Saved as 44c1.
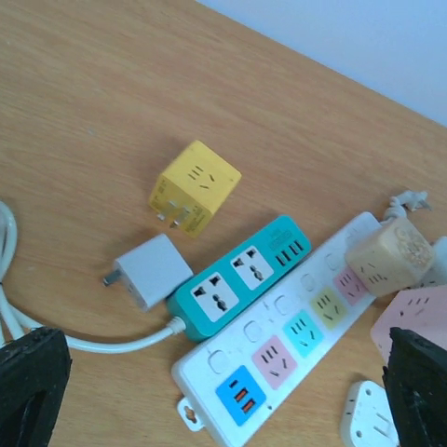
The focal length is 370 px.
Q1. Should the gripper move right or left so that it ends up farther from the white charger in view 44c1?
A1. right

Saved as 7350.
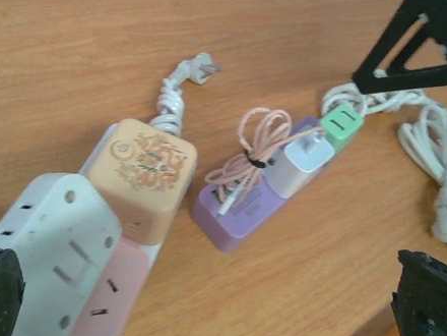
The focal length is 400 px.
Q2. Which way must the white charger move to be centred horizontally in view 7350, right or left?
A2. left

